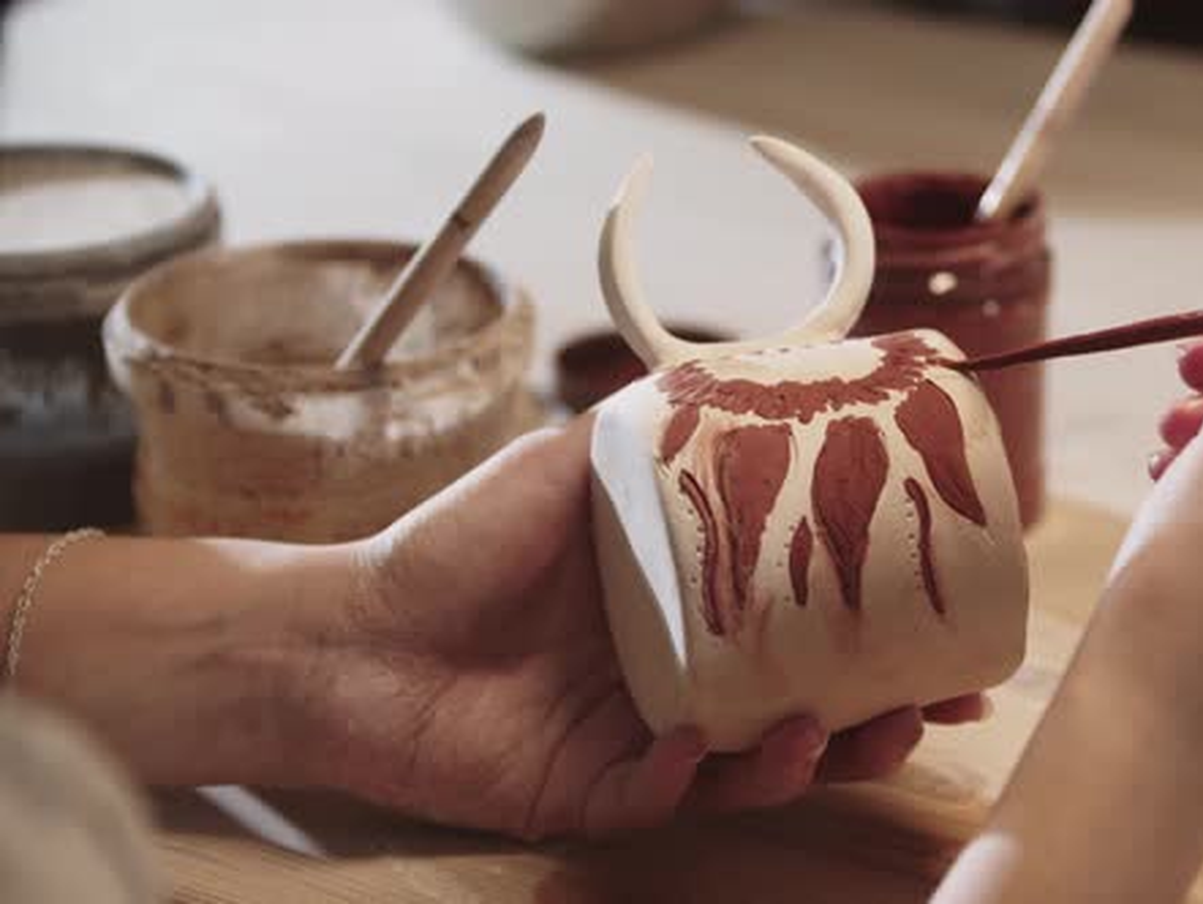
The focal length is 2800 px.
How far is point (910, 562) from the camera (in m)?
0.579
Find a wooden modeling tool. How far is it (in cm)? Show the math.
Location: (442, 249)
Edge pixels: (349, 368), (545, 115)
Apparent span = √((545 − 349)² + (368 − 115)²) = 320 px
Physical span ≈ 7.8 cm
Depth = focal length × physical span ÷ apparent span = 2800 × 7.8 ÷ 320 = 68.2 cm
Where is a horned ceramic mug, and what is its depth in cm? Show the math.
Location: (798, 510)
Edge pixels: (755, 140), (858, 722)
Apparent span = √((858 − 755)² + (722 − 140)²) = 591 px
Physical span ≈ 12.3 cm
Depth = focal length × physical span ÷ apparent span = 2800 × 12.3 ÷ 591 = 58.3 cm
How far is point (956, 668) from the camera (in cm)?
59.2
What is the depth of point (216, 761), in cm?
63.4
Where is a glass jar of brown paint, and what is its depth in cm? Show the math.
Location: (967, 292)
Edge pixels: (910, 172), (1041, 513)
Apparent span = √((1041 − 910)² + (513 − 172)²) = 365 px
Physical span ≈ 9.3 cm
Depth = focal length × physical span ÷ apparent span = 2800 × 9.3 ÷ 365 = 71.3 cm
